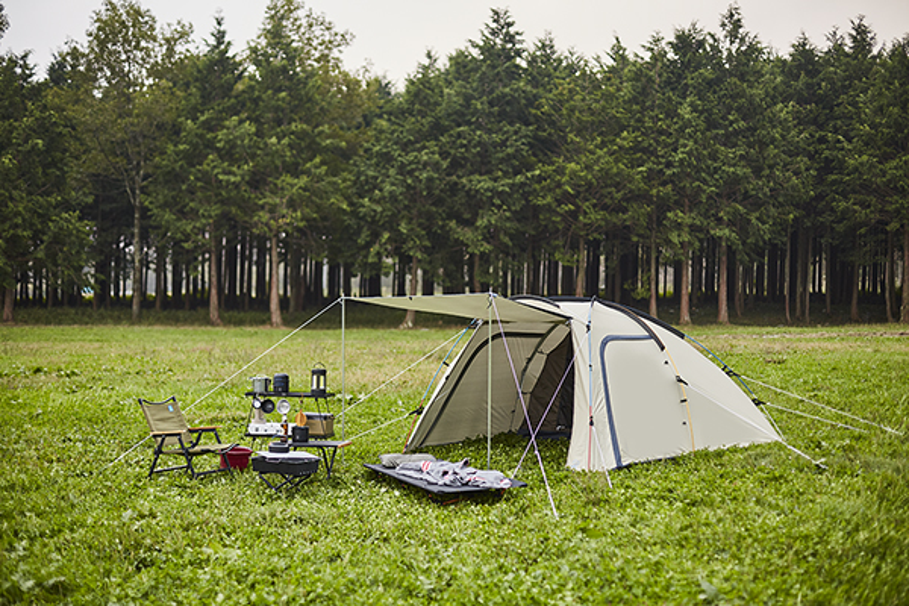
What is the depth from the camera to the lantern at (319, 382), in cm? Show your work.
Opposite edges: (318, 367), (318, 397)
Real span parallel to the image plane ≈ 34.3 cm
Span in the image = 397 − 367 = 30 px
Focal length ≈ 730 px
Depth = focal length × real span / span in the image = 730 × 34.3 / 30 = 834.6 cm
